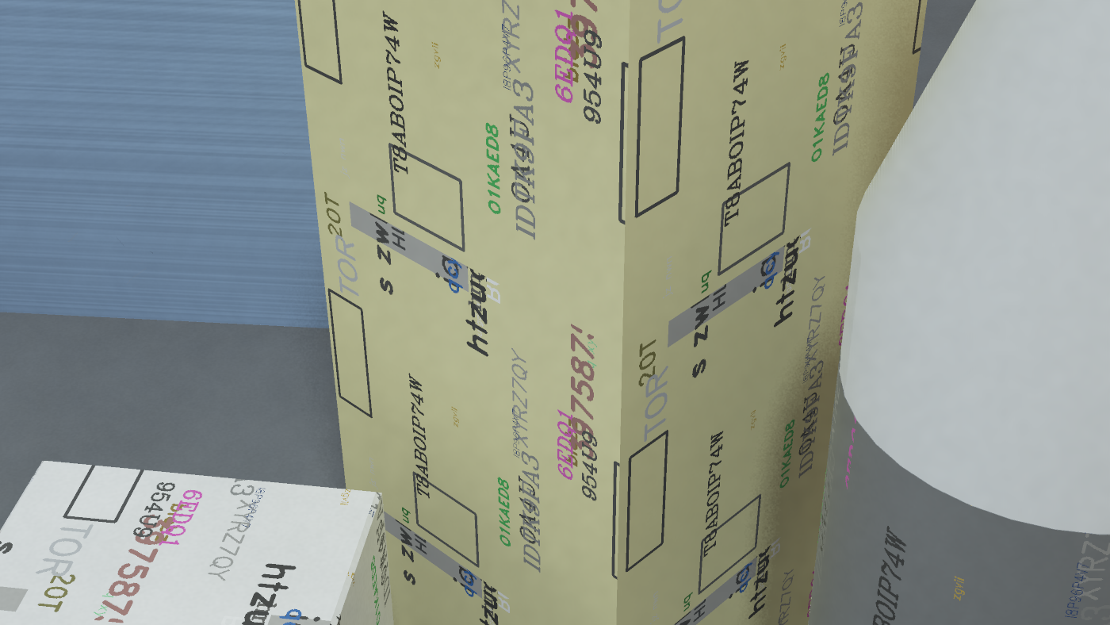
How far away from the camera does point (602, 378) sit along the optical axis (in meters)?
0.243

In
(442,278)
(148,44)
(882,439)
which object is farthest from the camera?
(148,44)

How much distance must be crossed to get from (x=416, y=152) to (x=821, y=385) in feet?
0.280

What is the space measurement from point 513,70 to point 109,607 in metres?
0.102

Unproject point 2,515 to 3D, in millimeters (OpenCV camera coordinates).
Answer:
(-125, 46, 377)

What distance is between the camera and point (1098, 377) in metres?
0.191

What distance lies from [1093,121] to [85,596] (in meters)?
0.162

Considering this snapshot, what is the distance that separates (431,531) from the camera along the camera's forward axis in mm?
299

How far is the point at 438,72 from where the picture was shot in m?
0.239

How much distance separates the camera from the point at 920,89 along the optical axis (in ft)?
1.771

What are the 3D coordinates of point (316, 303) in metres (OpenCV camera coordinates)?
(-0.062, -0.002, 0.430)

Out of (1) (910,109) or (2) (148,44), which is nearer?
(1) (910,109)

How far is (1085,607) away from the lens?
21.1 cm

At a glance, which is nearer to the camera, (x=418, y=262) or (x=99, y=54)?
(x=418, y=262)

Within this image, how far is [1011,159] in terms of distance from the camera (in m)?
0.190

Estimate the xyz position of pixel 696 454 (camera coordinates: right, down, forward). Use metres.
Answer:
(0.023, 0.023, 0.266)

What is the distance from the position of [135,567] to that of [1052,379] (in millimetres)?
143

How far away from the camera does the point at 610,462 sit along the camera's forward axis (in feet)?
0.823

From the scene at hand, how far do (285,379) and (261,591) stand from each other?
166 millimetres

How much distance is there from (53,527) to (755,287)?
0.388 ft

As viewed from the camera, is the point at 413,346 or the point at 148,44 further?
the point at 148,44

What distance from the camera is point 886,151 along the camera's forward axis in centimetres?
27.2

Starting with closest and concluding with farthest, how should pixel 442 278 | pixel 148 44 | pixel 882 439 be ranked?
pixel 882 439 < pixel 442 278 < pixel 148 44
